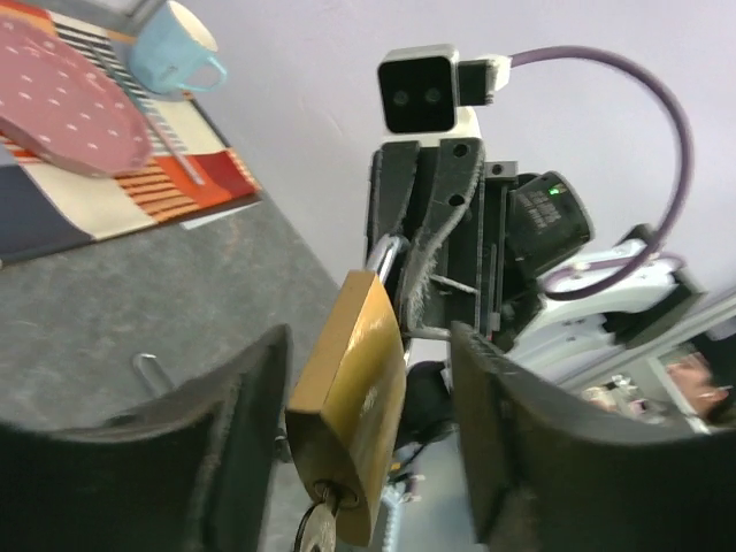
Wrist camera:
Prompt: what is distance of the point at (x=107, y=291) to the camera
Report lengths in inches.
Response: Maybe 15.8 in.

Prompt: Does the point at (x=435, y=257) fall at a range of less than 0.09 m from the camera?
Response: no

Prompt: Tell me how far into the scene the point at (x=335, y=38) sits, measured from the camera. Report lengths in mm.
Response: It's 758 mm away.

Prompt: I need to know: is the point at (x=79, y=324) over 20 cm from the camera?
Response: yes

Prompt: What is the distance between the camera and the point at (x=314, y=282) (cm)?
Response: Somewhere near 76.7 cm.

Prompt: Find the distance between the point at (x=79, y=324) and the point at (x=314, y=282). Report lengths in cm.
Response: About 42.9 cm, straight-line.

